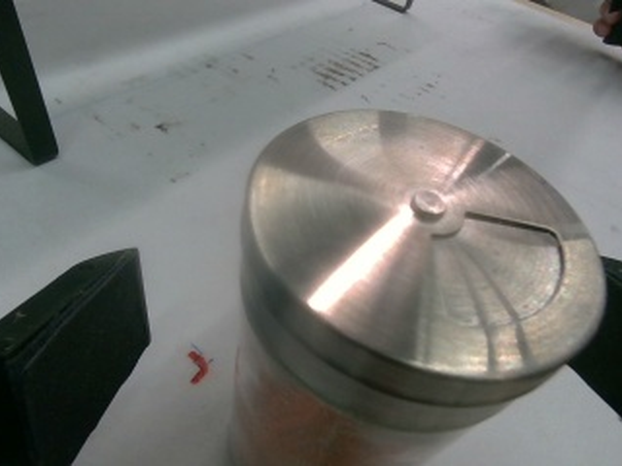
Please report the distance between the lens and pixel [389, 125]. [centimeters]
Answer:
6.4
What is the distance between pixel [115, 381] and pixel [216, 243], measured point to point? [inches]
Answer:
4.0
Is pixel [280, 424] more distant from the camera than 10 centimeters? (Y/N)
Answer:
N.
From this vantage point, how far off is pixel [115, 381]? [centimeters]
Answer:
7.7
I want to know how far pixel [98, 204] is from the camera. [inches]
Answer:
7.1
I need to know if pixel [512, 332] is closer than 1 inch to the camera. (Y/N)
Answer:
N.
